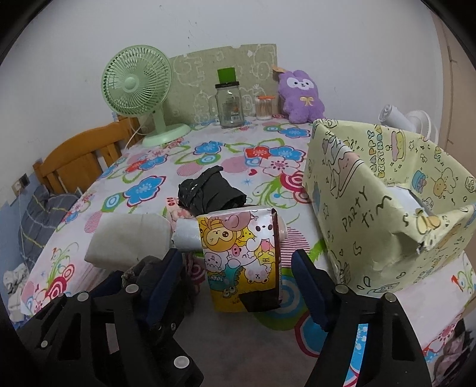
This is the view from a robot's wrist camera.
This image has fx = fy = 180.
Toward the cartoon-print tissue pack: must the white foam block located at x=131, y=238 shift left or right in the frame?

right

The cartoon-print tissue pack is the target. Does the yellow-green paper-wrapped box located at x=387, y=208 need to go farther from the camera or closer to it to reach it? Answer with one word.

farther

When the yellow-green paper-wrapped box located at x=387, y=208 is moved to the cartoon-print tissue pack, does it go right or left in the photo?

left

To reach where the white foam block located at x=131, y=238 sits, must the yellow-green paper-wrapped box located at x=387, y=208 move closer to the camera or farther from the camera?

farther

